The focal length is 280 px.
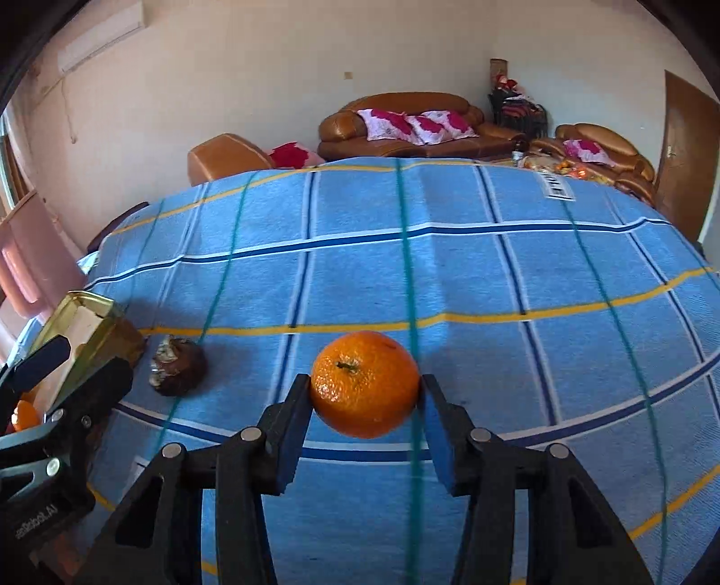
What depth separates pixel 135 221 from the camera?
0.922 ft

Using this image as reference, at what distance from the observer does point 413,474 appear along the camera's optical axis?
0.358 ft

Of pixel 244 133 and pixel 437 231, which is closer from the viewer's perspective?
pixel 437 231

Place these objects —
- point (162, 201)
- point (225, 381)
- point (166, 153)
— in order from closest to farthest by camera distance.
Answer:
point (225, 381)
point (162, 201)
point (166, 153)

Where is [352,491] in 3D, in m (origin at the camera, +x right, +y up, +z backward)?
(-0.005, -0.083, -0.107)

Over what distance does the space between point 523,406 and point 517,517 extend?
5.9 cm

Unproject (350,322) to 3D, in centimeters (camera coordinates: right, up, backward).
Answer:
(-0.8, -0.8, -17.7)

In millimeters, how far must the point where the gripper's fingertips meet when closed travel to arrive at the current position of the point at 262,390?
65

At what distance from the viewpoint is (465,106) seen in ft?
7.820

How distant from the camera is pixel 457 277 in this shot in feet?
0.598

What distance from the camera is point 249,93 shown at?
1.630 meters

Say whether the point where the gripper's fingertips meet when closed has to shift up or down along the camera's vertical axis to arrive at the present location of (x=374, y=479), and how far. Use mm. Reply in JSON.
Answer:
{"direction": "down", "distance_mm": 42}

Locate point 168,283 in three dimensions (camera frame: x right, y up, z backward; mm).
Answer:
(-194, 26, -225)

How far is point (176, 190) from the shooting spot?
178.6 centimetres

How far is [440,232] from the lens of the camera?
0.656 ft

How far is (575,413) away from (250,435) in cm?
15.7

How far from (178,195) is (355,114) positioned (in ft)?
7.383

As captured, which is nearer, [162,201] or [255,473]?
[255,473]

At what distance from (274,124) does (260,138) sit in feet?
0.573

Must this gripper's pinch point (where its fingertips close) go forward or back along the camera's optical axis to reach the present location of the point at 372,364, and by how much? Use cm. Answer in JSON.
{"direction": "back", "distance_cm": 2.7}

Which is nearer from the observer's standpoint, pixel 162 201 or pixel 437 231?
pixel 437 231

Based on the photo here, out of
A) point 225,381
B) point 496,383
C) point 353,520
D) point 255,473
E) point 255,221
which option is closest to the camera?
point 255,473

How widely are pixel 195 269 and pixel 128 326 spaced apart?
0.287ft

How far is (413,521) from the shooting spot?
0.093m

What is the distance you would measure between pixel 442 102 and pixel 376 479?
10.686ft

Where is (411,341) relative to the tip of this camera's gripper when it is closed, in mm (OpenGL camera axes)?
(28, 18, -31)

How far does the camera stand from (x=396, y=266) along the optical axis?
0.646 feet
